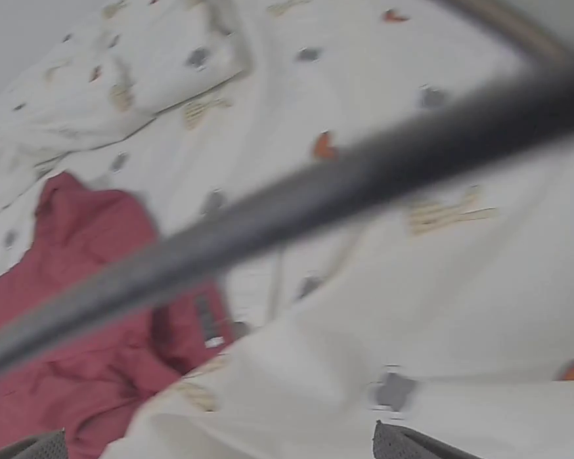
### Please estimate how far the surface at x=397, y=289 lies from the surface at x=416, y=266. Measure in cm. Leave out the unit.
2.7

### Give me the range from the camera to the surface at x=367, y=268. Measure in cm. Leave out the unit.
30.4

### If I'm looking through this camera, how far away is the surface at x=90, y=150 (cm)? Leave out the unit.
55.1

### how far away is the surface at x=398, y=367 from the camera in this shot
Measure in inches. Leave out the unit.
10.2

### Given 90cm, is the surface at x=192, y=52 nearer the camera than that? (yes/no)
yes

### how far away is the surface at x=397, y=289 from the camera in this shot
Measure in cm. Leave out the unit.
28.9

